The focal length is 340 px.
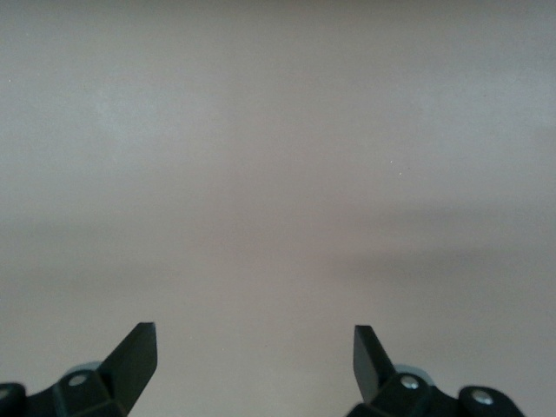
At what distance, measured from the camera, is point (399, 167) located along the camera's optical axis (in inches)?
20.26

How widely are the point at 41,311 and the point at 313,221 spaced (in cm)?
48.6

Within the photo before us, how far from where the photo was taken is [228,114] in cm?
50.6

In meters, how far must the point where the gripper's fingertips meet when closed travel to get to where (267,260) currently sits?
0.381

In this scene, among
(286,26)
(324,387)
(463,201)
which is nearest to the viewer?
(286,26)

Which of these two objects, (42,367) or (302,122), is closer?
(302,122)

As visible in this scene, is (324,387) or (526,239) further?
(324,387)

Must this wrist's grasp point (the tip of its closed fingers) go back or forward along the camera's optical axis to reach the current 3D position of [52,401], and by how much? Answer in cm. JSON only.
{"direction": "back", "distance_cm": 6.5}

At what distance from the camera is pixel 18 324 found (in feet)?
1.878

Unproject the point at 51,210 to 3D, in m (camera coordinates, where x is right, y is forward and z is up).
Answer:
(-0.368, 0.537, -0.001)

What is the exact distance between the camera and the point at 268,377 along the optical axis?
22.83 inches

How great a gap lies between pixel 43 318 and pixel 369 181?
593 millimetres

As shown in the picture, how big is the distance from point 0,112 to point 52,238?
207 millimetres

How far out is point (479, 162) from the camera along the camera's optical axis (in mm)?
511

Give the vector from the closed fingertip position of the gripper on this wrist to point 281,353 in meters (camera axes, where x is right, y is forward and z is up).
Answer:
(0.012, 0.408, -0.185)

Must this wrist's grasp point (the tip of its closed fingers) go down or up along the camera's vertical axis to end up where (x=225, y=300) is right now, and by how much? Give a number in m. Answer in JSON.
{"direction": "down", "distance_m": 0.090}

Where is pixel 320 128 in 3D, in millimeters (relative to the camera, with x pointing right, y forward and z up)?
(60, 507, 123)

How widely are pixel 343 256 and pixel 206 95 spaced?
0.328 meters

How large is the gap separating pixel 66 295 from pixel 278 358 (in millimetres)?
374

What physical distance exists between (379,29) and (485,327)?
1.656 ft

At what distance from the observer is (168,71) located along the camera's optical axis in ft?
1.630

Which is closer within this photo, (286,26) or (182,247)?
(286,26)

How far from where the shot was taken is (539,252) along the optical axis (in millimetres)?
532

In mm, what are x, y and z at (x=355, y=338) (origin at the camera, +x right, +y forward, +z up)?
(32, 143, -55)

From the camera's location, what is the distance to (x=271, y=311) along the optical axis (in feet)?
1.834

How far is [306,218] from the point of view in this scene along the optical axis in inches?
20.91

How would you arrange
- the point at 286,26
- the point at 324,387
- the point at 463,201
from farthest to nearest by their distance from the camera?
the point at 324,387 → the point at 463,201 → the point at 286,26
